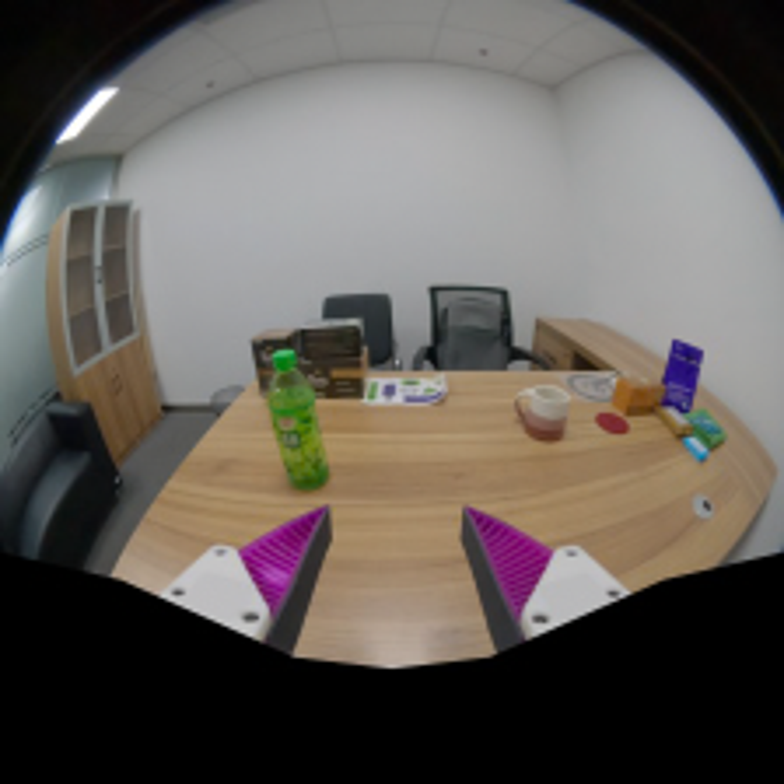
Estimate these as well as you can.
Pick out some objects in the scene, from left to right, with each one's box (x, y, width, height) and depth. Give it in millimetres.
1. dark cardboard box: [252, 329, 46, 67], 642 mm
2. green plastic bottle: [270, 350, 59, 140], 366 mm
3. dark cardboard box: [298, 346, 70, 53], 666 mm
4. dark cardboard box: [301, 318, 63, 42], 629 mm
5. black office chair: [322, 294, 80, 77], 1565 mm
6. black office chair: [413, 287, 137, 84], 1332 mm
7. white and brown mug: [514, 385, 56, 56], 491 mm
8. wooden cabinet: [532, 318, 80, 53], 1250 mm
9. red round coaster: [595, 413, 35, 21], 546 mm
10. orange box: [612, 374, 53, 42], 532 mm

